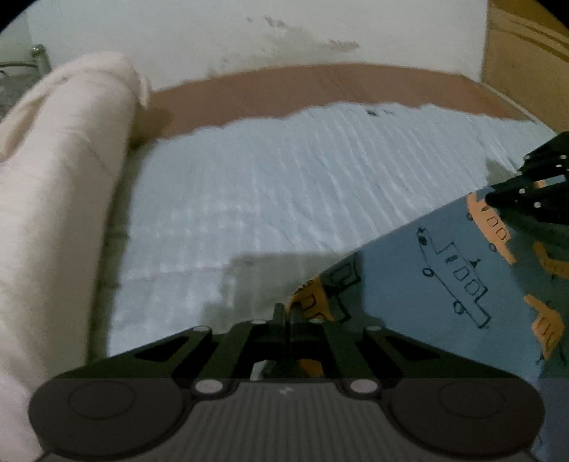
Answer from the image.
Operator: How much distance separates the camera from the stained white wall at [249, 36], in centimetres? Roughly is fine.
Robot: around 86 centimetres
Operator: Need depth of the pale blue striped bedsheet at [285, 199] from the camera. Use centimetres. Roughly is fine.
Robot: around 28 centimetres
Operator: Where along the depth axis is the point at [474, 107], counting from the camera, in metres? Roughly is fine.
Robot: around 0.61 metres
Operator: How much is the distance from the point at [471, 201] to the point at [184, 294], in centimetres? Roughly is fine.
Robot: around 30 centimetres
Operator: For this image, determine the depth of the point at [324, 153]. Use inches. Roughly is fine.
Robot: around 13 inches
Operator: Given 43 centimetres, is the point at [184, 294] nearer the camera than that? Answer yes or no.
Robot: yes
